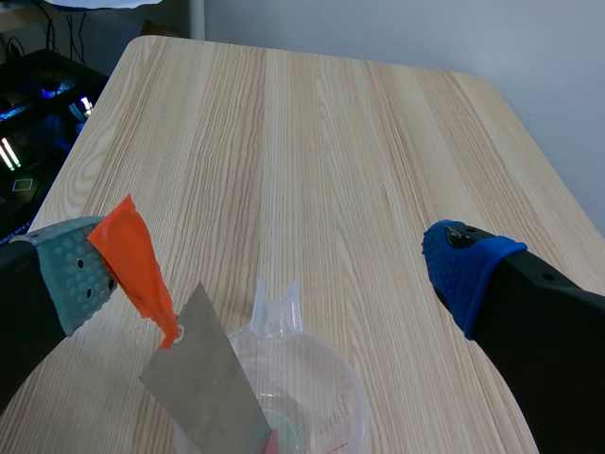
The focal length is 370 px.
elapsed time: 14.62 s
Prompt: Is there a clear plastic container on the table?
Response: Yes, a clear plastic container is at the bottom of the view.

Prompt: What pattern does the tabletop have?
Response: light wood grain

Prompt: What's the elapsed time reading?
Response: The elapsed time is 14.62 s.

Prompt: Which of the orange tag at 133,260 and pixel 207,170 is at the greater distance from the camera? Reply in plain English.
Response: My answer is pixel 207,170.

Prompt: camera to pixel 377,274 distance pls
(in millimetres) Reply in plain English.
Response: Estimated at 347 mm.

Prompt: Find the distance between pixel 259,228 and the camera. (in millimetres) Reply in plain English.
Response: Somewhere near 361 mm.

Prompt: Distance of pixel 98,419 relative to the orange tag at 133,260? (in millimetres) Reply in plain English.
Response: 204 mm

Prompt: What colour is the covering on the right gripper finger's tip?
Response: blue

